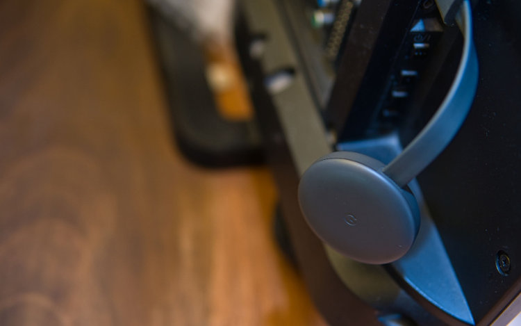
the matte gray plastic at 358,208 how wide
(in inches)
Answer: approx. 2.0 inches
